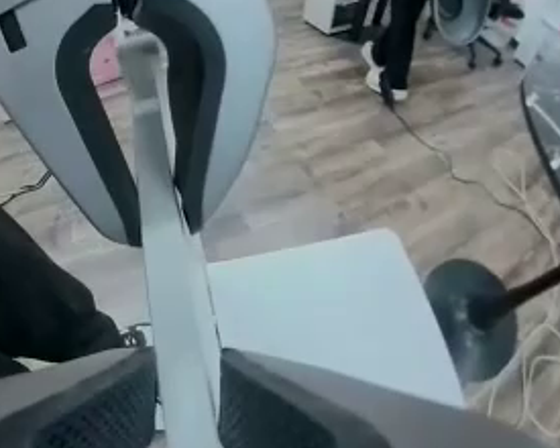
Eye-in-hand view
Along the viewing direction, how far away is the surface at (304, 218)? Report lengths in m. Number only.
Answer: 1.150
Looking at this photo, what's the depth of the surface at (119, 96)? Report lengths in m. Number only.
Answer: 1.297
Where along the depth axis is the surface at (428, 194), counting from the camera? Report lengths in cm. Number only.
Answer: 131.0
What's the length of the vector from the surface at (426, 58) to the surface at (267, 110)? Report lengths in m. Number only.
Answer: 1.298
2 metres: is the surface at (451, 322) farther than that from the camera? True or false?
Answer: False
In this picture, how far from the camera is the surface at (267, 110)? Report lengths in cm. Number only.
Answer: 141.6
